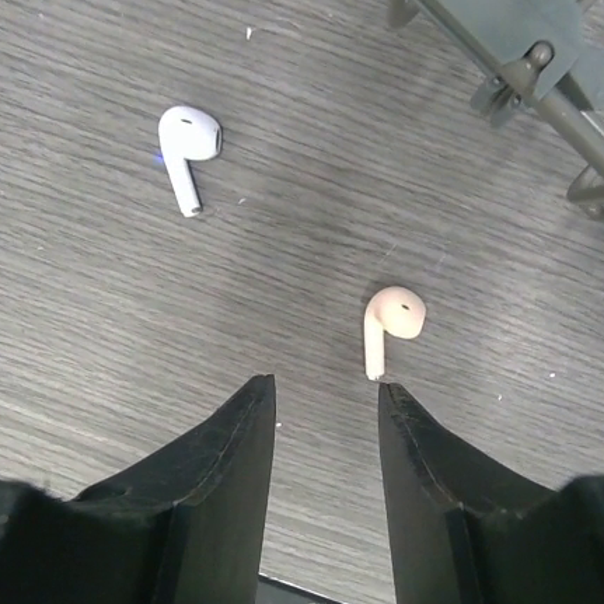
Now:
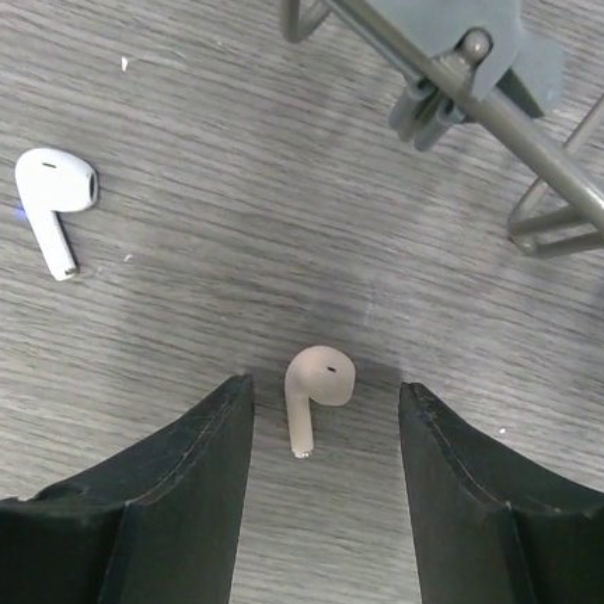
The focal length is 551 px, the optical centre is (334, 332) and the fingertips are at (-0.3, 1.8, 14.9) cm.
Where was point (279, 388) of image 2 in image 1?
[360, 320]
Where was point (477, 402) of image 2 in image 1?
[531, 348]
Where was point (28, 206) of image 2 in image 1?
[166, 155]
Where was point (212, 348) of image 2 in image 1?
[305, 281]
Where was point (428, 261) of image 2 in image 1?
[499, 219]
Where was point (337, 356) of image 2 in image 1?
[411, 297]
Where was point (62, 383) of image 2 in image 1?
[182, 301]
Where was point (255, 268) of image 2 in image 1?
[347, 216]
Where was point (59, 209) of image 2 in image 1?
[190, 157]
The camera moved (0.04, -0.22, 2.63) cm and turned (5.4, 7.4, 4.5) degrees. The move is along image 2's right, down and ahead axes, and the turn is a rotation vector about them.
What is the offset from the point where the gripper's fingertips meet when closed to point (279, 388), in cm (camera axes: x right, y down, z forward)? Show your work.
In image 1: (360, 320)
Lens distortion: small
With the camera's turn undone = (360, 320) rotated by (-5.4, -7.4, -4.5) degrees = (290, 373)
Disparity in y = 373 - 388 = -15 px
Pixels from centre = 373 - 332 = 41 px
Depth = (focal length * move down - pixels from centre * move ahead) / disparity = (551 * (-0.22) - 41 * 2.63) / (-15) = (-121.22 - 107.83) / (-15) = -229.05 / (-15) = 15.3 cm
Right of the camera = (x - centre x) * depth / focal length = (279 - 334) * 15.3 / 551 = -1.5 cm
Down from the camera = (y - centre y) * depth / focal length = (388 - 332) * 15.3 / 551 = 1.6 cm
From the fingertips = (right, down, depth) - fingertips = (-1.5, 1.6, 15.3) - (-0.3, 1.8, 14.9) = (-1.2, -0.2, 0.4) cm
Would closing now pinch that exact spot? yes
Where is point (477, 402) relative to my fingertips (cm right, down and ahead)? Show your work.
In image 1: (531, 348)
Lens distortion: small
With the camera's turn undone = (531, 348) rotated by (-5.4, -7.4, -4.5) degrees = (457, 386)
Disparity in x = 457 - 477 = -20 px
Pixels from centre = 457 - 334 = 123 px
Depth = (focal length * move right - pixels from centre * move ahead) / disparity = (551 * 0.04 - 123 * 2.63) / (-20) = (22.04 - 323.49) / (-20) = -301.45 / (-20) = 15.1 cm
Right of the camera = (x - centre x) * depth / focal length = (477 - 334) * 15.1 / 551 = 3.9 cm
Down from the camera = (y - centre y) * depth / focal length = (402 - 332) * 15.1 / 551 = 1.9 cm
From the fingertips = (right, down, depth) - fingertips = (3.9, 1.9, 15.1) - (-0.3, 1.8, 14.9) = (4.2, 0.1, 0.2) cm
Would closing now pinch that exact spot? maybe
